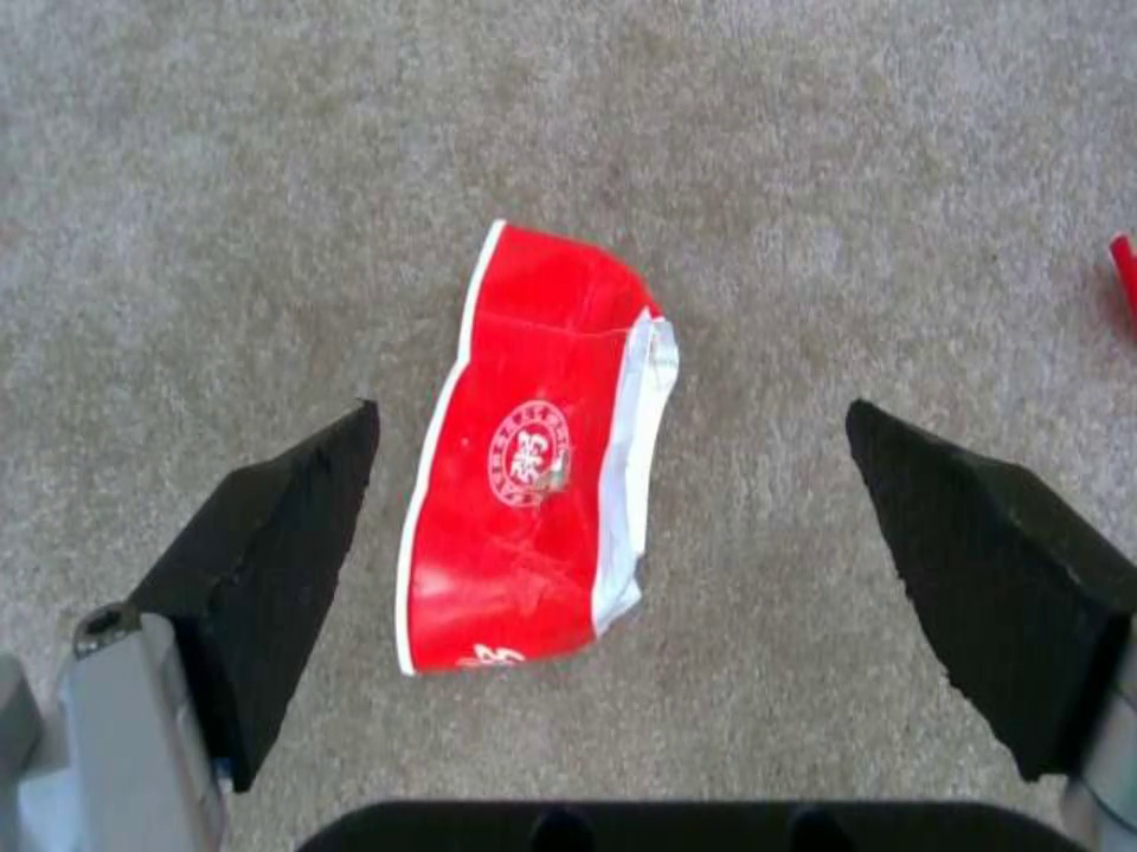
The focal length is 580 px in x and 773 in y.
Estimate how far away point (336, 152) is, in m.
0.312
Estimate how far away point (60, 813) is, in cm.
6.2
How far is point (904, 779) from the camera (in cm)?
25.5
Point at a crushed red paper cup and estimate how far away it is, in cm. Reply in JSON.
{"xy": [527, 512], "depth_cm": 23.8}
